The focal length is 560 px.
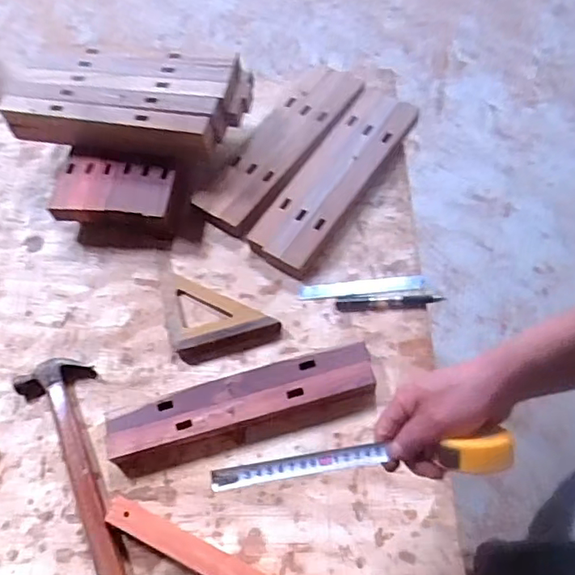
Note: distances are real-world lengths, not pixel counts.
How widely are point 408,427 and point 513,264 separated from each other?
1.188 metres

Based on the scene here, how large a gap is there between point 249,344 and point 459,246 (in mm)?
1024

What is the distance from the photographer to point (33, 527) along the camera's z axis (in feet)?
2.037

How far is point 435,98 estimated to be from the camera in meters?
1.820

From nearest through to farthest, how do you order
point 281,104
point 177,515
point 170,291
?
point 177,515
point 170,291
point 281,104

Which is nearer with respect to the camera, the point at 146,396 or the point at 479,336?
the point at 146,396

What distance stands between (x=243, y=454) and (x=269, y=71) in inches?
62.53

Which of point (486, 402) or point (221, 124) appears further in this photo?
point (221, 124)

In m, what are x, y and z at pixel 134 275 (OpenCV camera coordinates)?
(-0.218, -0.016, 0.787)

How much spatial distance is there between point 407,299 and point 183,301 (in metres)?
0.297

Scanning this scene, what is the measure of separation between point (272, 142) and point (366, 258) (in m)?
0.233

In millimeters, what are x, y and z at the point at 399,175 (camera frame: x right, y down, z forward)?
(160, -160, 819)

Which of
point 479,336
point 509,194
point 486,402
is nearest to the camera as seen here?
point 486,402

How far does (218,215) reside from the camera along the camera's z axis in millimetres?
796

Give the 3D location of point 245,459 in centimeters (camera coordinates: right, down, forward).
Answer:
(-5.0, 20.4, 64.7)

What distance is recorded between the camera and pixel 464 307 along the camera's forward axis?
1485 mm

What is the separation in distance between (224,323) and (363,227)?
239mm

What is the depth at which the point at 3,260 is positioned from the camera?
32.15 inches

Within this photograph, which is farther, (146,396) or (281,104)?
(281,104)

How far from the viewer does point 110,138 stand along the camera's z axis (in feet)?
2.624

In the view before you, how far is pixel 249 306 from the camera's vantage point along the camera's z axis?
29.30 inches

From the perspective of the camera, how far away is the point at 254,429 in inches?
26.08

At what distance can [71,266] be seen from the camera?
80.2 cm
